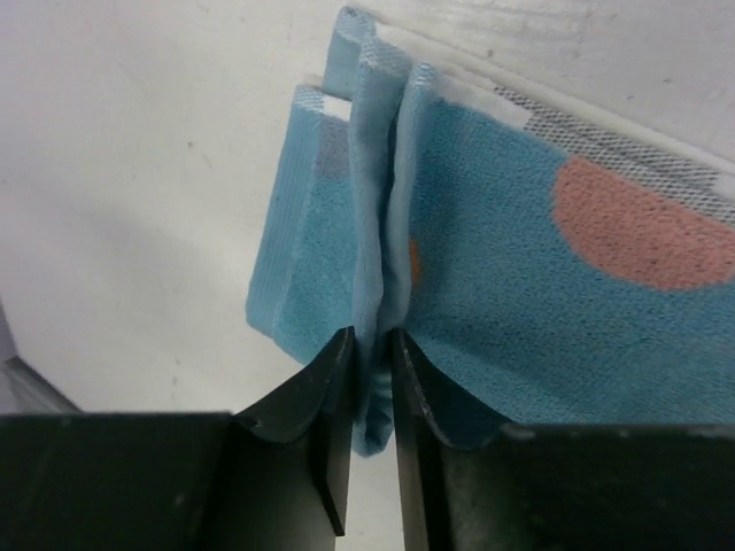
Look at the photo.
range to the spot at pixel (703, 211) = 114 mm
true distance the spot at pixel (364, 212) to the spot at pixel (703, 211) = 90 mm
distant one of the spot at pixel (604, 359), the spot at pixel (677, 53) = the spot at pixel (604, 359)
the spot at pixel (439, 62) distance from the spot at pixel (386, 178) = 38 mm
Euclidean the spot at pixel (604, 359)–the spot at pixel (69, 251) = 342 mm
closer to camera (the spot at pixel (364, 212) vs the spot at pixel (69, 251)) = the spot at pixel (364, 212)
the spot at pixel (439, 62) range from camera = 134 mm
